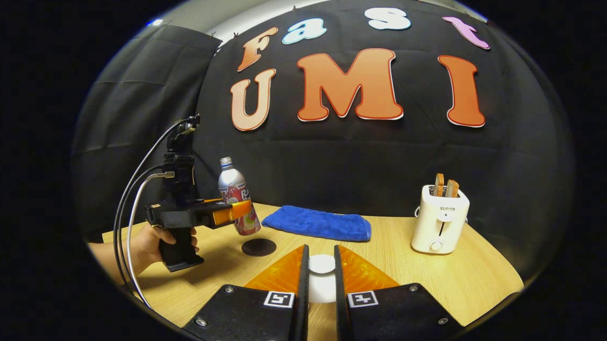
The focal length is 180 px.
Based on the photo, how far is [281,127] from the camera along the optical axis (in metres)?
0.659

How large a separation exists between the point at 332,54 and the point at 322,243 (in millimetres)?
752

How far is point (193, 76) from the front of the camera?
87.3 cm

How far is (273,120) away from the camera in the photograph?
67.5 cm

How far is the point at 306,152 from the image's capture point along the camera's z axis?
2.056 feet

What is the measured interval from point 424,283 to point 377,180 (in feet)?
1.300

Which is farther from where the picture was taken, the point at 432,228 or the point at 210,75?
the point at 210,75

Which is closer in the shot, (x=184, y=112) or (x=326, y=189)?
(x=326, y=189)

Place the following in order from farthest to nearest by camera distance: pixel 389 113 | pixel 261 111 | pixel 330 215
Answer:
pixel 261 111 > pixel 330 215 > pixel 389 113

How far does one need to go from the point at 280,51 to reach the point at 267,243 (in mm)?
911

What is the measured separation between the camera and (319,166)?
0.614m

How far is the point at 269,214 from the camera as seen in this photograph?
0.653m

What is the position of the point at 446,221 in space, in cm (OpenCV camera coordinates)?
(29.7, 12.4, 24.9)

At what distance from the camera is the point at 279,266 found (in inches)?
4.33

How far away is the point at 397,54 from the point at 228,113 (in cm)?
86.0

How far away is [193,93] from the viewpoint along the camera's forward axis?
3.015 feet

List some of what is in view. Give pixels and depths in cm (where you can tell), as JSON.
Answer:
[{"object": "held water bottle", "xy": [237, 198]}, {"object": "coaster", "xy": [258, 247], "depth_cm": 40.9}, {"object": "blue cloth", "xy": [318, 222], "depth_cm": 52.1}]

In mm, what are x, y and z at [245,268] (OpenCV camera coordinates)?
(-139, 249, 311)
